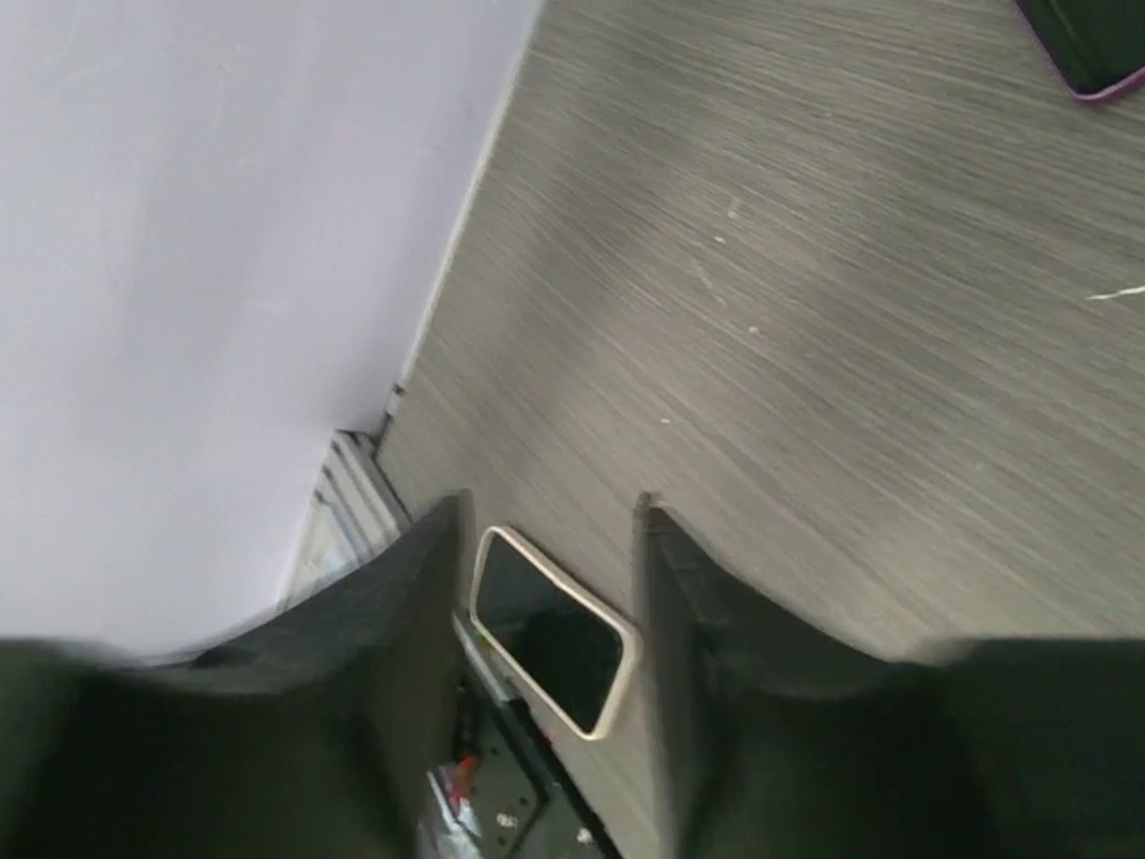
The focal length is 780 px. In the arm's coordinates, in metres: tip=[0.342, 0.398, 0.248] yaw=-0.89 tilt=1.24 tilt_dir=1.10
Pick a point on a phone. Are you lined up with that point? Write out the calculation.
Phone: at (562, 639)
Where the gripper would land if lowered straight down: (1007, 540)
Gap right in the image ~ -0.259 m
Gap up in the image ~ -0.057 m
Image right, in the arm's axes = (cos(yaw), sin(yaw)) = (cos(-0.89), sin(-0.89)) = (0.629, -0.777)
Image up, in the arm's axes = (-sin(yaw), cos(yaw)) = (0.777, 0.629)
Move = gap right * image right + gap up * image up = -0.259 * (0.629, -0.777) + (-0.057) * (0.777, 0.629) = (-0.207, 0.165) m
New position = tip + move = (0.342, 0.398) + (-0.207, 0.165) = (0.135, 0.563) m
Length of the move = sqrt((-0.207)**2 + 0.165**2) = 0.265 m
Lined up (within 0.02 m)? 0.265 >= 0.02, so no
